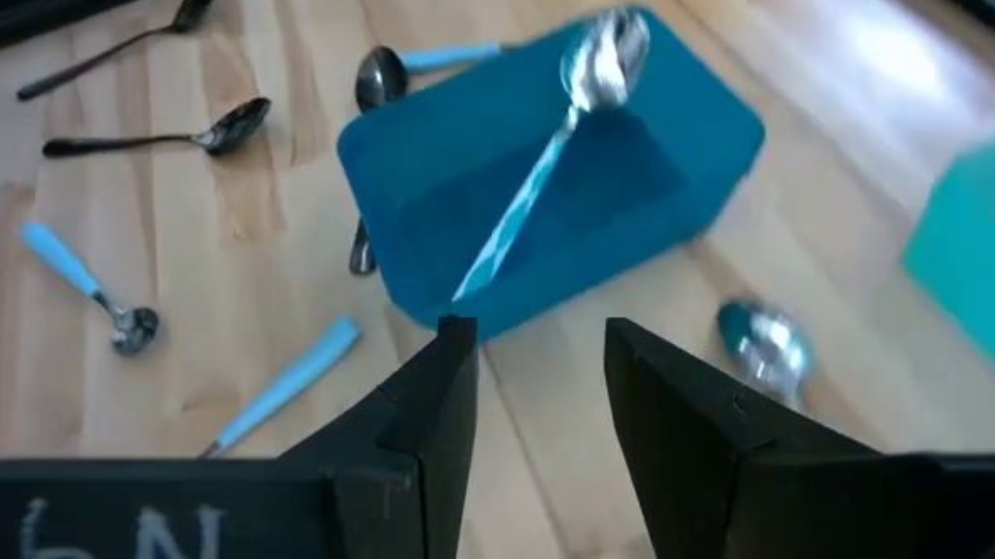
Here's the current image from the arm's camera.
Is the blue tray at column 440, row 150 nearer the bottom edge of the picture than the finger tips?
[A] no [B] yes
[A] no
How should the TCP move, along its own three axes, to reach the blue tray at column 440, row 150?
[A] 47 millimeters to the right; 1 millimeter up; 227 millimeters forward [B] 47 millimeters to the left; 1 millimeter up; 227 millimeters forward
[B] 47 millimeters to the left; 1 millimeter up; 227 millimeters forward
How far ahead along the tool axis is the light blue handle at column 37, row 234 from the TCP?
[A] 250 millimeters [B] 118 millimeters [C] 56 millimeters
[A] 250 millimeters
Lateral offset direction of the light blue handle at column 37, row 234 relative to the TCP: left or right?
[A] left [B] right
[A] left
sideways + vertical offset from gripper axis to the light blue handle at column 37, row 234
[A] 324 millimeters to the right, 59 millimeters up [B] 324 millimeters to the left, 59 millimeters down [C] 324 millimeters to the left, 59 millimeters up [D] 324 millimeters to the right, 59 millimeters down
[B] 324 millimeters to the left, 59 millimeters down
